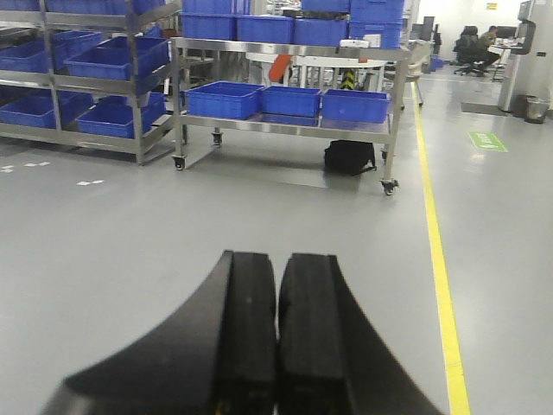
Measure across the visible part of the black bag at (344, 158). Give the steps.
True size ~ 35.2 cm
Edges: (324, 158), (374, 158)
Size in pixels = 374 - 324 = 50 px
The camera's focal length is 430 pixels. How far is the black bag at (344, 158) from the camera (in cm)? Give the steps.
Distance from the camera = focal length * true size / size in pixels = 430 * 35.2 / 50 = 302.7 cm
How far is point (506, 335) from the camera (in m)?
1.483
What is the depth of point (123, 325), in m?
1.432
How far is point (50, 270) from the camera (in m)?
1.721
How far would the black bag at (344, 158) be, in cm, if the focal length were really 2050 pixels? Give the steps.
Distance from the camera = focal length * true size / size in pixels = 2050 * 35.2 / 50 = 1443.2 cm
